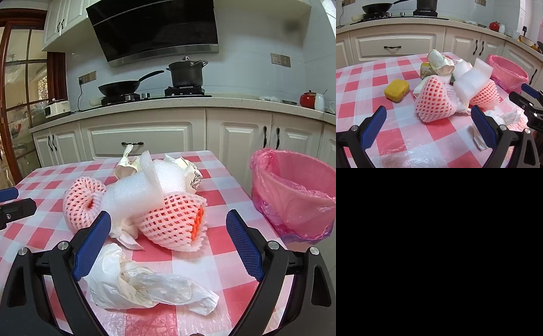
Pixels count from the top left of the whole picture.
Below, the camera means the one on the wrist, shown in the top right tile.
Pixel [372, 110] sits 214 millimeters from the camera.
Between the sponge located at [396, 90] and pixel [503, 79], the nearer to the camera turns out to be the sponge located at [396, 90].
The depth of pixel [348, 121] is 163 millimeters.
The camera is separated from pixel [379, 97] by 255 millimeters.
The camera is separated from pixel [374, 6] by 534 millimeters.
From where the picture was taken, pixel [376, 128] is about 80 millimeters away.
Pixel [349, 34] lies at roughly 474 millimeters from the camera.
